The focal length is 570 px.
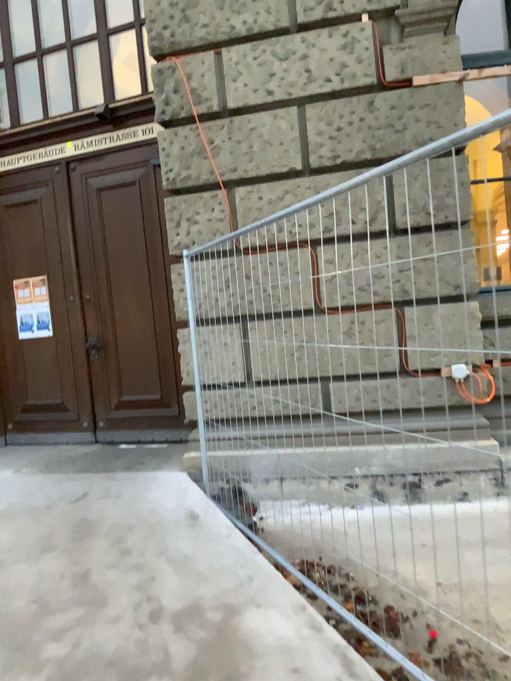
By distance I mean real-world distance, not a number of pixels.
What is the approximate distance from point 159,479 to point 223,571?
1.58 m

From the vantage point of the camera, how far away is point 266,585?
2.66 meters

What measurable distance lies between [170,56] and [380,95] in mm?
1599

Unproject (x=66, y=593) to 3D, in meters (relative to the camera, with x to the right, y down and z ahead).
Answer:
(-0.90, 1.25, 2.72)

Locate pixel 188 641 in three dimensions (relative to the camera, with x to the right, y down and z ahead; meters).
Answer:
(-0.26, 1.25, 2.28)

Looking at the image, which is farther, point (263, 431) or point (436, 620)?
point (263, 431)

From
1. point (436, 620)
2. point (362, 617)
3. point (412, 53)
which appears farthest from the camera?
point (412, 53)

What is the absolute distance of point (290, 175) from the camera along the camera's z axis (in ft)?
13.6

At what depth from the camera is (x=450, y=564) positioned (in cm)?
298

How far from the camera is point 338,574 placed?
293 centimetres

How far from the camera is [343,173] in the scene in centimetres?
405

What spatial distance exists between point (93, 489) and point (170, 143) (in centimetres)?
267

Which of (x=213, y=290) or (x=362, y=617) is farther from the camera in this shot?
(x=213, y=290)

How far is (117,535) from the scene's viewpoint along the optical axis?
11.0ft

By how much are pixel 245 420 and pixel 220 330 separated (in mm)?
567

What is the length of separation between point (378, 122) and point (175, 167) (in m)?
1.52

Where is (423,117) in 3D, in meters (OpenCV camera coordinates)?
(1.18, -1.51, 3.94)

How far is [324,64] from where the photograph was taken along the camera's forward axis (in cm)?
404

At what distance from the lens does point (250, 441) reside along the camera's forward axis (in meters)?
3.34

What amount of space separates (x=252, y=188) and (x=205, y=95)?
2.63 feet

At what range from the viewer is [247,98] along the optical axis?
4.17m

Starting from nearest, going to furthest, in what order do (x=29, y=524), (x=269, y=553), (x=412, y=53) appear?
(x=269, y=553) < (x=29, y=524) < (x=412, y=53)

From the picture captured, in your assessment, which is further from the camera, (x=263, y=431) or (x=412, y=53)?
(x=412, y=53)
